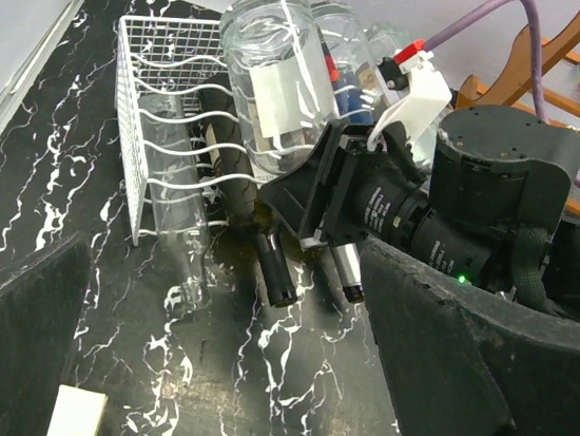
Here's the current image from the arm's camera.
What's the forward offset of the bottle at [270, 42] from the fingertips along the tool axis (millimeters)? 296 mm
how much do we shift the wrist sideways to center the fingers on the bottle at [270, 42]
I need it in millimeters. right: 40 mm
